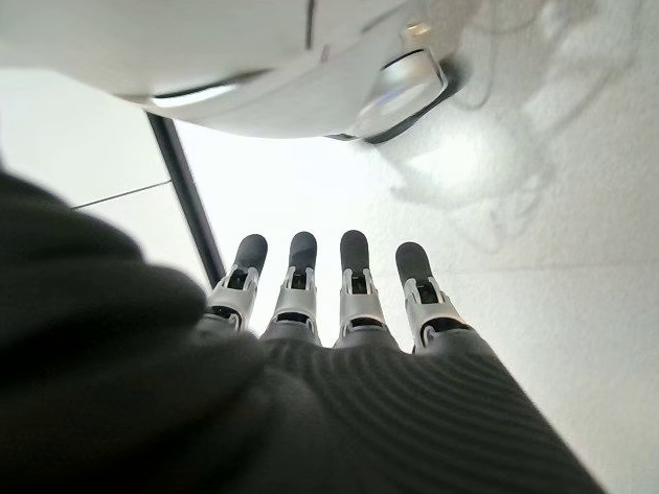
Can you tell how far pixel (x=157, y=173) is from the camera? About 0.632 metres
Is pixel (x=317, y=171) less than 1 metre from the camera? Yes
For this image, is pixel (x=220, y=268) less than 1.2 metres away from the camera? Yes
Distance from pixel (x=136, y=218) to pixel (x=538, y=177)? About 0.660 metres
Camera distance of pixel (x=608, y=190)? About 0.397 metres
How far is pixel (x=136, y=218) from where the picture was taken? About 0.576 metres
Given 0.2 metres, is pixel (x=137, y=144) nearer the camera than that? No
